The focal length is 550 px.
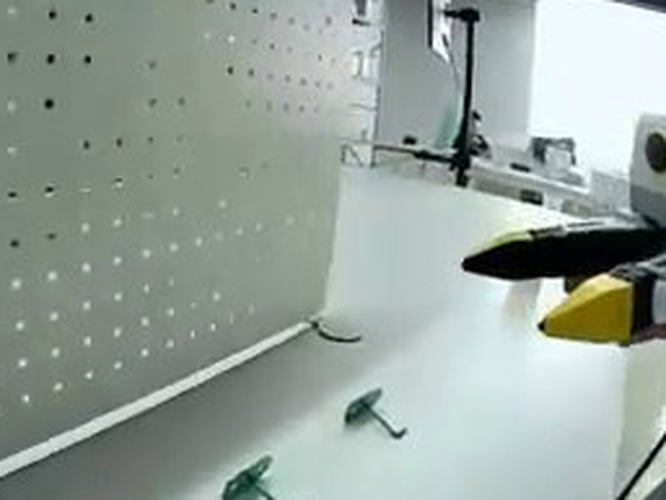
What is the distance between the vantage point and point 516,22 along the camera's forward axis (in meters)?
4.988

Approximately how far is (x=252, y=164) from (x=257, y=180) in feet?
0.052

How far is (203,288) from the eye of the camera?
16.60 inches

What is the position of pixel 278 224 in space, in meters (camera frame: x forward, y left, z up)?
(0.497, 0.049, 0.023)

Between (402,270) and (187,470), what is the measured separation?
57.5 cm

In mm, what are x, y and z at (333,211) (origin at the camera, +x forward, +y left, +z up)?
(583, -1, 41)

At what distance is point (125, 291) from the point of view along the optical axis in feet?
1.143

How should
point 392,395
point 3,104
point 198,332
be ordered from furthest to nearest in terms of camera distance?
point 392,395, point 198,332, point 3,104

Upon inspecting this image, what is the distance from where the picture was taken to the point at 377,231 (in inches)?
43.47

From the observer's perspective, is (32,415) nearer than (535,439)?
Yes

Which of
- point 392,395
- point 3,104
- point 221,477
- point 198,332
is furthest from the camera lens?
point 392,395

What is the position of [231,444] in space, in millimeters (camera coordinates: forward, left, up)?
(369, 68, -138)

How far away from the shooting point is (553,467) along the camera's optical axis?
0.403 meters

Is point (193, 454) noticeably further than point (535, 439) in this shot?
No

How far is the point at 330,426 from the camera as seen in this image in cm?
41.5

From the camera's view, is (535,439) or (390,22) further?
(390,22)

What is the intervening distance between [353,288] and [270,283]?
254 mm

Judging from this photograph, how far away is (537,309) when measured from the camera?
0.786 meters

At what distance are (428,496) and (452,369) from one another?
210 millimetres

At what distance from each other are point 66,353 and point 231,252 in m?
0.169

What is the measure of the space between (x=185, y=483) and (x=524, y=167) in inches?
157.68

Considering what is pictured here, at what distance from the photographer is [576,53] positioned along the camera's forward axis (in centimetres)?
480.7

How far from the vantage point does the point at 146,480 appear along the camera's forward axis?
0.313 metres
